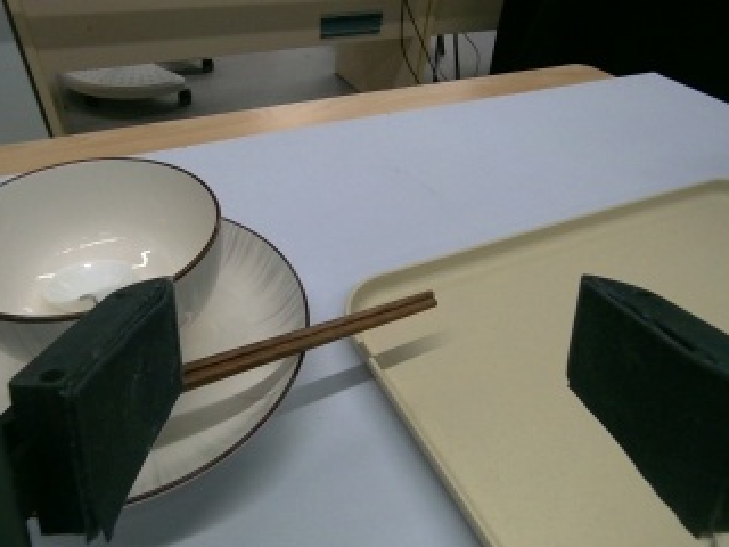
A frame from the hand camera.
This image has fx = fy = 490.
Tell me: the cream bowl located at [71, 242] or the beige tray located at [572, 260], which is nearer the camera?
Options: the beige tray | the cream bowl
the cream bowl
